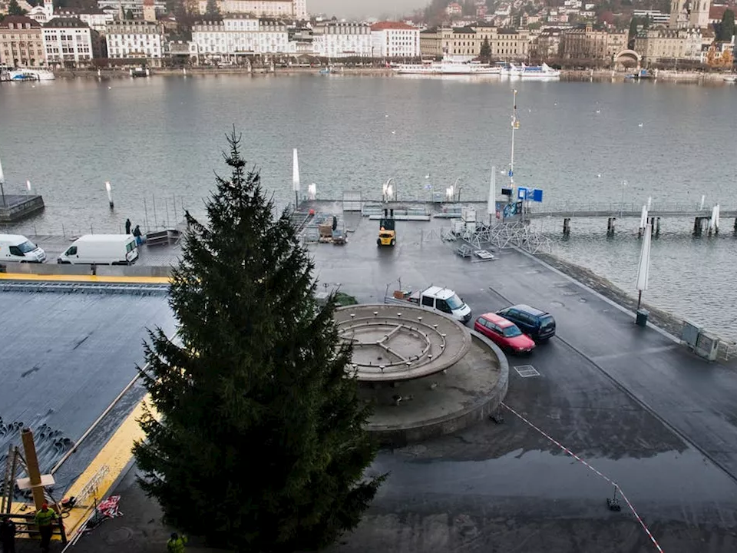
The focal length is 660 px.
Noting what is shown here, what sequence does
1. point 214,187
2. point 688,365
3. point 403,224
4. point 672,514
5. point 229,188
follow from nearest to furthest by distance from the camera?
point 229,188 → point 672,514 → point 688,365 → point 403,224 → point 214,187

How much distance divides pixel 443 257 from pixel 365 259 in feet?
13.2

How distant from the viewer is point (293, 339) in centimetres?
1123

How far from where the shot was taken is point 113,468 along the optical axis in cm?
1584

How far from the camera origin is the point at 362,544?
13.5m

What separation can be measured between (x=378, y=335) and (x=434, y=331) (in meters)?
1.83

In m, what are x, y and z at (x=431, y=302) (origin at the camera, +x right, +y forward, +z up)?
(2.48, 25.54, -1.00)

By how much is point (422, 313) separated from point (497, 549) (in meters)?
10.6

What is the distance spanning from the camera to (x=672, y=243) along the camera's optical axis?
47.0 m

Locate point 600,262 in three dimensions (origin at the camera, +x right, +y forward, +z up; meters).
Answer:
(15.34, 42.56, 0.94)

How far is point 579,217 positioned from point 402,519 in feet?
138

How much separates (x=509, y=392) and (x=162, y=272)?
54.5 feet

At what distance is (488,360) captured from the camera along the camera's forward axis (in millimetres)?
21204

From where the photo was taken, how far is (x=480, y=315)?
83.7ft

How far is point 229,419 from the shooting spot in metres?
10.8

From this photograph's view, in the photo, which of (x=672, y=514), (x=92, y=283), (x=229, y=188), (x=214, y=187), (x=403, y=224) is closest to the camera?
(x=229, y=188)

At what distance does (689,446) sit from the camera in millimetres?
16896

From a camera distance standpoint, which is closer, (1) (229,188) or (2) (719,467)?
(1) (229,188)

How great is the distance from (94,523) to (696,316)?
101 ft

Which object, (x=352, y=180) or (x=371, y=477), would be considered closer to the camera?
(x=371, y=477)

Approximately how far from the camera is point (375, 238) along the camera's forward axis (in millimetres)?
37296

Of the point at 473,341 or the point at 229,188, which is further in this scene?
the point at 473,341

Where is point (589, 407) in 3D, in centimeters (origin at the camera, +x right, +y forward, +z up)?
(646, 1888, -383)
